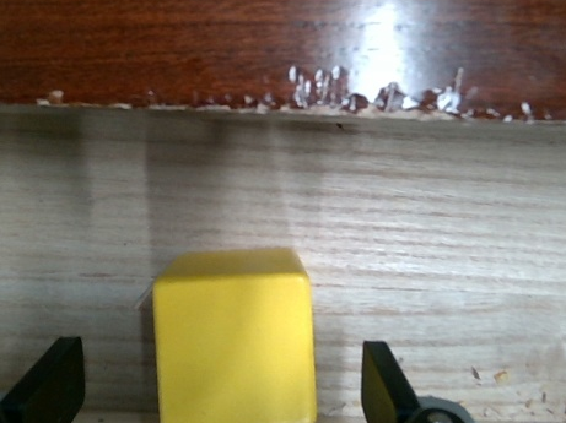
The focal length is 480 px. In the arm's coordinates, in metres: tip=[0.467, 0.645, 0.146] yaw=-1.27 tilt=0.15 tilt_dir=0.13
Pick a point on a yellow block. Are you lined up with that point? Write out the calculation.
Yellow block: pixel (232, 340)
Spot straight below the gripper: (227, 352)
Offset right in the image ≈ 0.002 m
Offset up in the image ≈ 0.009 m
Image right, in the arm's axes = (cos(yaw), sin(yaw)) = (cos(-1.27), sin(-1.27)) = (0.296, -0.955)
Image up, in the arm's axes = (-sin(yaw), cos(yaw)) = (0.955, 0.296)
Move = offset right * image right + offset up * image up = 0.002 * (0.296, -0.955) + 0.009 * (0.955, 0.296) = (0.009, 0.001) m
Goal = tip + move = (0.467, 0.645) + (0.009, 0.001) = (0.476, 0.646) m
Length of the move = sqrt(0.009^2 + 0.001^2) = 0.009 m
Lined up (within 0.02 m)? 0.009 < 0.02, so yes
